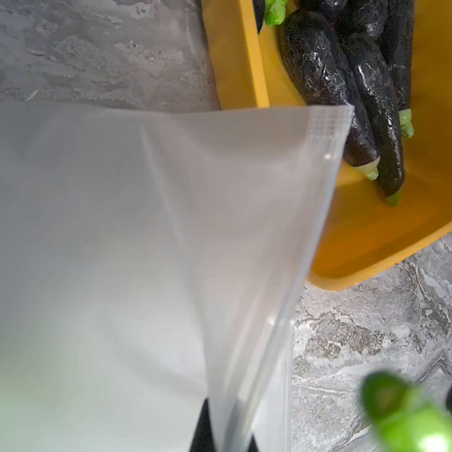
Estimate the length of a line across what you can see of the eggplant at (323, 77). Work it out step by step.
True span ≈ 15.9 cm
Endpoints: (293, 13), (371, 179)
Span in the image = √((371 - 293)² + (179 - 13)²) = 183 px
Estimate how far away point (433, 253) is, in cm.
40.3
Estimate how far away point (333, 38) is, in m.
0.235
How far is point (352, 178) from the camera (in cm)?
31.2
